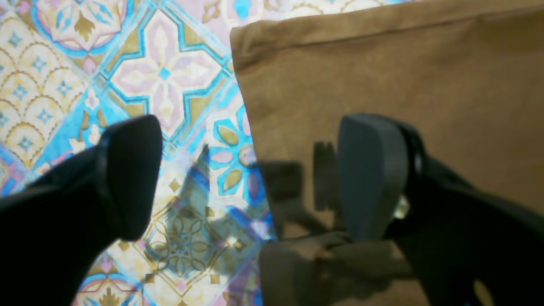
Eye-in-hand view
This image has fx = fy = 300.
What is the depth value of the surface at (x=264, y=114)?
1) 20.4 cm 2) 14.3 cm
1
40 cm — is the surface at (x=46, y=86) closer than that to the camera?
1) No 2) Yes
2
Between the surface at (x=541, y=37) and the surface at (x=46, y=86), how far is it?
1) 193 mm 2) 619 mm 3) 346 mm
3
